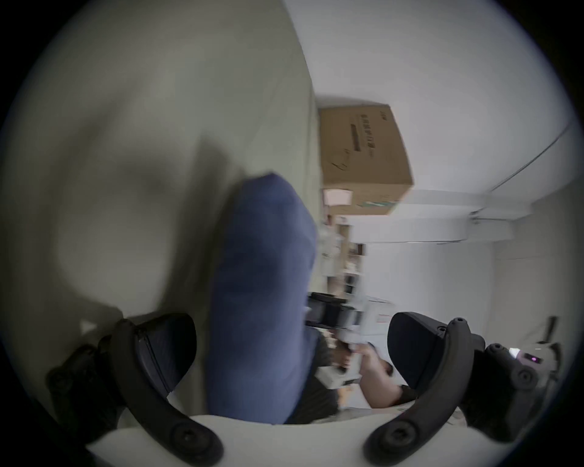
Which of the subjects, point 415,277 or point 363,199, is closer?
point 363,199

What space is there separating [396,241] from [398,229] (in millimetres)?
237

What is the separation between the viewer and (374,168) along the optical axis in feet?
2.554

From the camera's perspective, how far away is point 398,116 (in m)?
0.881

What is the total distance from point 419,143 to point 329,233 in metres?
1.167

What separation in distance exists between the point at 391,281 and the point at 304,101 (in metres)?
3.490

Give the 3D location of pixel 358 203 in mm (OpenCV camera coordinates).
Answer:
(415, -192, 1029)

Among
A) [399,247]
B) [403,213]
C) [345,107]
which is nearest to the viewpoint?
[345,107]

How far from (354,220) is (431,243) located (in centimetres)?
186.9

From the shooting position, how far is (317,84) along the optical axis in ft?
2.459

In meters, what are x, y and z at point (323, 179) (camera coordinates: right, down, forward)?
(0.155, -0.276, 0.829)

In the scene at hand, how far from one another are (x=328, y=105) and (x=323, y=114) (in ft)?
0.313

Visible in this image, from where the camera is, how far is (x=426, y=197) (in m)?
2.027

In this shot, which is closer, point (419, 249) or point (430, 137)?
point (430, 137)

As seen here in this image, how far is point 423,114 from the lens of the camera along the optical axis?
0.778 meters

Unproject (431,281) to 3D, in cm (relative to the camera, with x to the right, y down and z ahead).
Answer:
(292.4, 100.0, 277.1)

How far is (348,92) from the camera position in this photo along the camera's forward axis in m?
0.786

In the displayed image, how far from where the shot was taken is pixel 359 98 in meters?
0.814

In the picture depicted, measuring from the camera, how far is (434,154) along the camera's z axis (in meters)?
1.134

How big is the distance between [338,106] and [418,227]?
307.6 cm

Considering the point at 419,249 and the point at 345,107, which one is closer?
the point at 345,107

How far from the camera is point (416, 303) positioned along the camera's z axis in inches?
109.09

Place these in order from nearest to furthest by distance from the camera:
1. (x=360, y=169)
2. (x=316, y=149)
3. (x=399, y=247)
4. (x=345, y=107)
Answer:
(x=316, y=149) < (x=360, y=169) < (x=345, y=107) < (x=399, y=247)
